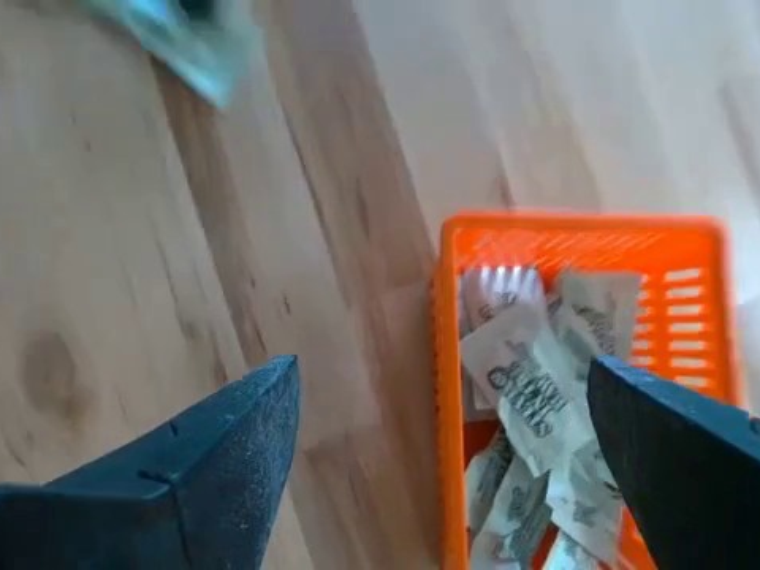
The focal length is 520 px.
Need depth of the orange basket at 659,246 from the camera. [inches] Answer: 8.1
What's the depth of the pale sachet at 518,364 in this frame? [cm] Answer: 19.8
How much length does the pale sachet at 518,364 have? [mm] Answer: 54
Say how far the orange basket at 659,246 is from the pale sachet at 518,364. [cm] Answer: 7.4
